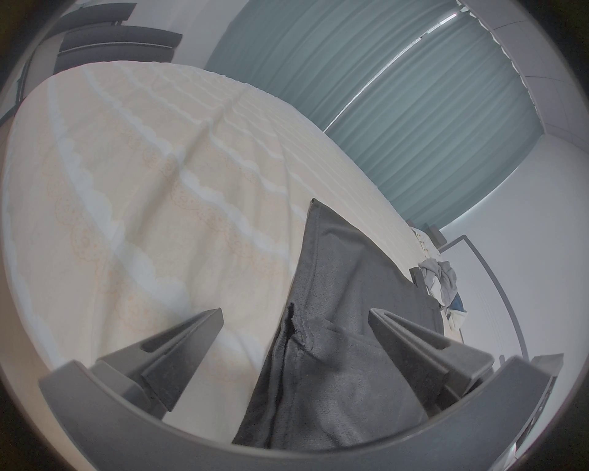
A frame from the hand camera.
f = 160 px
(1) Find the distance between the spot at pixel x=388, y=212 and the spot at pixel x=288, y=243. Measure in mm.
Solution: Approximately 772 millimetres.
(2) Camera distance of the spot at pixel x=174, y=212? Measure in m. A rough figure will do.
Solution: Approximately 0.09 metres.
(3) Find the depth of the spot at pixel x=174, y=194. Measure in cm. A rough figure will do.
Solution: Approximately 10 centimetres.
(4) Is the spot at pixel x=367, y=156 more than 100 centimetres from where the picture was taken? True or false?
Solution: True.
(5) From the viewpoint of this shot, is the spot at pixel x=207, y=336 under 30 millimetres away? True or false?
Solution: False.
